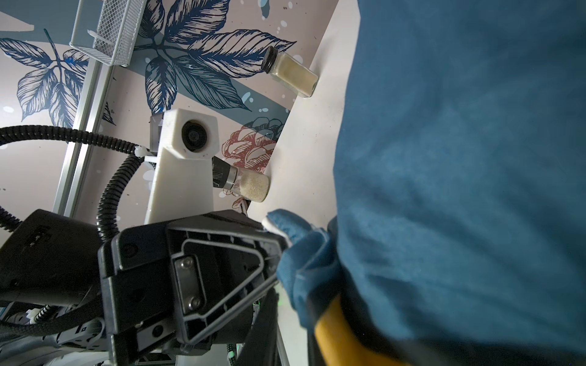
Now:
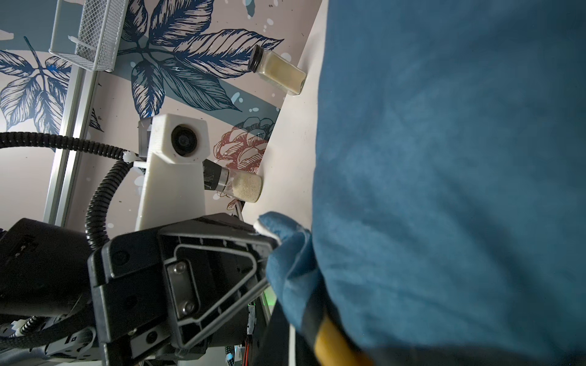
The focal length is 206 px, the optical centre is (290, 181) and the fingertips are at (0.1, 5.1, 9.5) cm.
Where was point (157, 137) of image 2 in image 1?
[168, 132]
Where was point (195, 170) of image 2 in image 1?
[204, 166]
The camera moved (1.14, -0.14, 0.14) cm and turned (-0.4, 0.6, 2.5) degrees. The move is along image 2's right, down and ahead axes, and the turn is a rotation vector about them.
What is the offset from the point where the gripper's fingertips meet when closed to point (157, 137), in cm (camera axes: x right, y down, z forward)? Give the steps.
Match in image 1: (168, 132)
Lens distortion: small
Without the rotation = (168, 132) rotated by (0.4, -0.6, -2.5) degrees = (163, 136)
Parallax in x = 163 − 157 = 6 px, too small to triangulate
Depth by eye ≈ 13.0 cm
Right of the camera ≈ -8.4 cm
Down from the camera ≈ -2.6 cm
Offset = (right, down, depth) − fingertips = (-8.4, -2.6, 13.0) − (0.1, 5.1, 9.5) = (-8.5, -7.7, 3.5) cm
Would closing now pinch that exact spot? no
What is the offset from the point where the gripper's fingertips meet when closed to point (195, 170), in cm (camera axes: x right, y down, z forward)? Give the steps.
Match in image 1: (204, 166)
Lens distortion: small
Without the rotation = (204, 166) rotated by (0.4, -0.6, -2.5) degrees = (201, 168)
Parallax in x = 201 − 195 = 6 px, too small to triangulate
Depth by eye ≈ 15.2 cm
Right of the camera = (x − centre x) × depth ÷ focal length = (195 − 290) × 15.2 ÷ 206 = -7.0 cm
Down from the camera = (y − centre y) × depth ÷ focal length = (170 − 181) × 15.2 ÷ 206 = -0.8 cm
Offset = (right, down, depth) − fingertips = (-7.0, -0.8, 15.2) − (0.1, 5.1, 9.5) = (-7.1, -5.9, 5.7) cm
Would closing now pinch that exact spot? no
